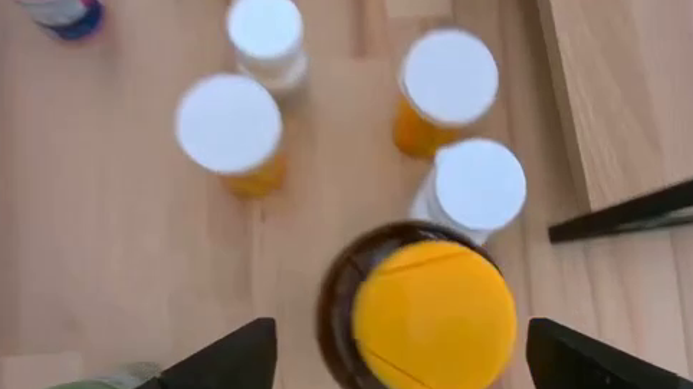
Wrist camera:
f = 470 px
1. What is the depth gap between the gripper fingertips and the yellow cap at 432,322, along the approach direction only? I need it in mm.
Approx. 22 mm.
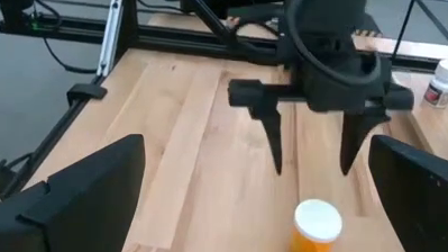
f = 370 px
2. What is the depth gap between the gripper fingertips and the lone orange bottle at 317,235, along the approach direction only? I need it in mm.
Approx. 171 mm.
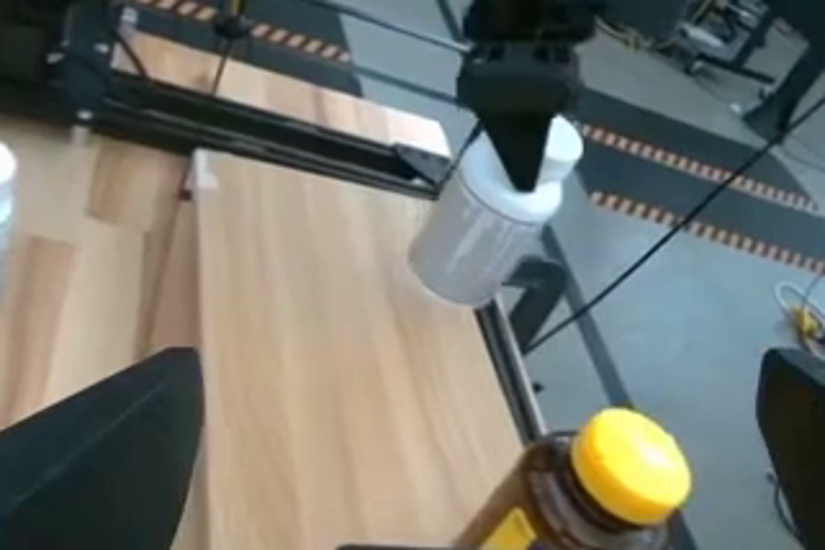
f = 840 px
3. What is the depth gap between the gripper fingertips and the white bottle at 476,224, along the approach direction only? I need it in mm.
Approx. 382 mm.
